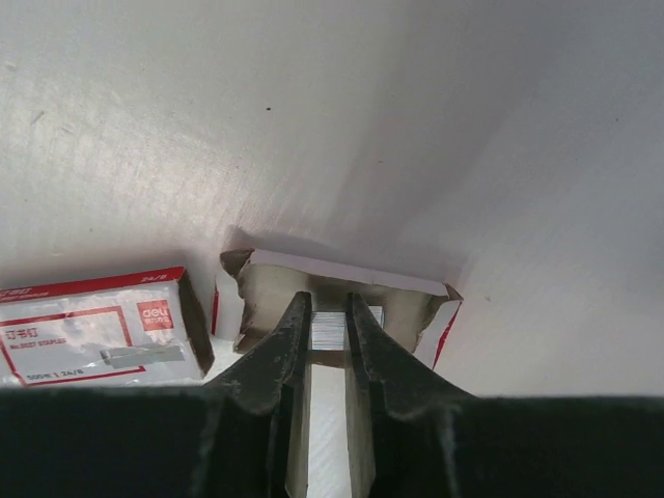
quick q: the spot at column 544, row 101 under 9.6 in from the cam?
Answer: yes
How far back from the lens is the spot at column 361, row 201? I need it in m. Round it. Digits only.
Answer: 0.14
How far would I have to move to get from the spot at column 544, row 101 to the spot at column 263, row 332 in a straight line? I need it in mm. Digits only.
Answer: 114
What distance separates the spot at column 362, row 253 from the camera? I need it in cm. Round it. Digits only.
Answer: 15
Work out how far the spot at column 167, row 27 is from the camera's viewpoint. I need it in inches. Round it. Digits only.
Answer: 4
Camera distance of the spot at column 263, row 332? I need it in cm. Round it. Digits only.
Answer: 16
